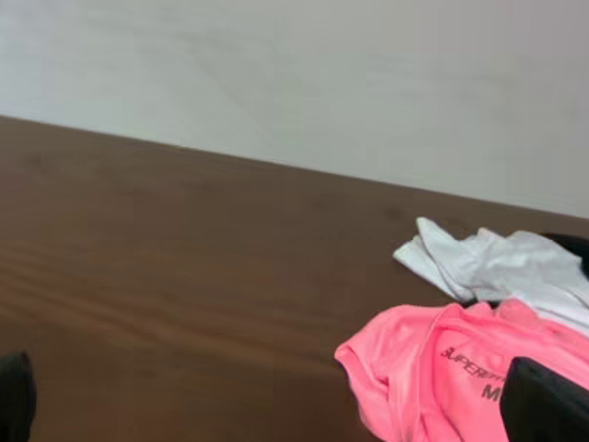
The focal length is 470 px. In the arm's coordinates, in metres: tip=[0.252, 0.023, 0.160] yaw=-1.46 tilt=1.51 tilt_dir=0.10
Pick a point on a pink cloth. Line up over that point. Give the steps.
Pink cloth: pixel (426, 359)
Where the gripper would land: below the picture
Offset right in the picture: about 0.108 m
Offset up in the picture: about 0.147 m
Picture right, in the arm's axes = (cos(yaw), sin(yaw)) = (cos(-1.46), sin(-1.46)) = (0.111, -0.994)
Picture up, in the arm's axes = (-sin(yaw), cos(yaw)) = (0.994, 0.111)
Move = offset right * picture right + offset up * picture up = 0.108 * (0.111, -0.994) + 0.147 * (0.994, 0.111) = (0.158, -0.091) m
New position = tip + move = (0.252, 0.023) + (0.158, -0.091) = (0.410, -0.068) m
Distance to move = sqrt(0.158^2 + (-0.091)^2) = 0.182 m
Lined up to begin with (within 0.02 m)? 0.182 >= 0.02, so no
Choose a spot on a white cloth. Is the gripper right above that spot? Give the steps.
White cloth: pixel (487, 266)
Where the gripper would land: below the picture
Offset right in the picture: about 0.210 m
Offset up in the picture: about 0.289 m
Picture right, in the arm's axes = (cos(yaw), sin(yaw)) = (cos(-1.46), sin(-1.46)) = (0.111, -0.994)
Picture up, in the arm's axes = (-sin(yaw), cos(yaw)) = (0.994, 0.111)
Move = offset right * picture right + offset up * picture up = 0.210 * (0.111, -0.994) + 0.289 * (0.994, 0.111) = (0.311, -0.177) m
New position = tip + move = (0.252, 0.023) + (0.311, -0.177) = (0.563, -0.154) m
Distance to move = sqrt(0.311^2 + (-0.177)^2) = 0.358 m
Lined up (within 0.02 m)? 0.358 >= 0.02, so no
